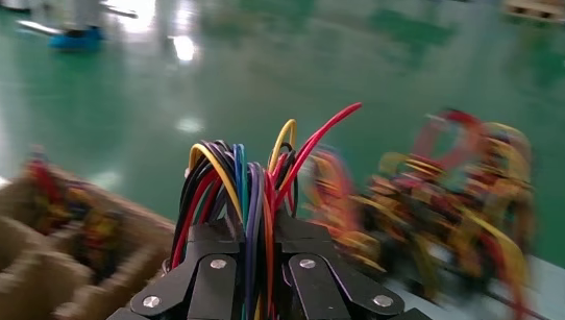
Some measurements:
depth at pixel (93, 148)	221 centimeters.
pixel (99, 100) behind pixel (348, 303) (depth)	253 centimeters.
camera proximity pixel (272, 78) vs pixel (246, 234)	Pixel (246, 234).
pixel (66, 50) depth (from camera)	323 centimeters.
